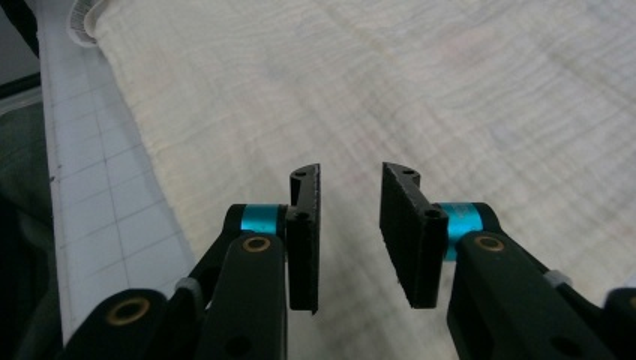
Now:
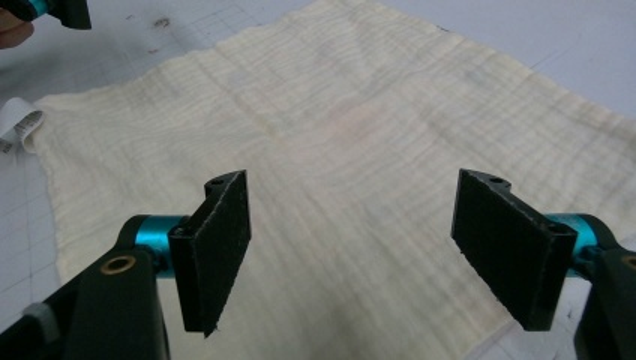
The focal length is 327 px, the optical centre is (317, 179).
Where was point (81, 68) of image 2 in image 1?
out of view
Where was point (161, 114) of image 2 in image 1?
[244, 19]
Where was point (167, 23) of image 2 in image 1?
out of view
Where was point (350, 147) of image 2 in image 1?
[466, 71]
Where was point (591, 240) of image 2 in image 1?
on the gripper
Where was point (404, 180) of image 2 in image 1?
[529, 109]
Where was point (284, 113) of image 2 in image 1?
[387, 30]
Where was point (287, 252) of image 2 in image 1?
hidden
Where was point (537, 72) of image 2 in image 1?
out of view
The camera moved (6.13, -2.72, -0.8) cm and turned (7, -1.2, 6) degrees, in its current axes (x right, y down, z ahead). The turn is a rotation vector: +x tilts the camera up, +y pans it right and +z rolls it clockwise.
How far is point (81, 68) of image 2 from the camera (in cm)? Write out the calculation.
Match in image 1: out of view, so can't triangulate
Depth: about 30.2 cm
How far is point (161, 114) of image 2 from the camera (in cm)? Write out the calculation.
Match in image 1: (244, 19)
Lens distortion: small
Without the rotation = (244, 19) rotated by (-7, 1.2, -6) degrees = (241, 74)
Parallax in x = 241 - 161 = 80 px
Pixels from centre = 241 - 317 = -76 px
Depth = (focal length * move right - pixels from centre * move ahead) / parallax = (327 * 6.13 - (-76) * (-0.8)) / 80 = (2004.51 - 60.8) / 80 = 1943.71 / 80 = 24.3 cm
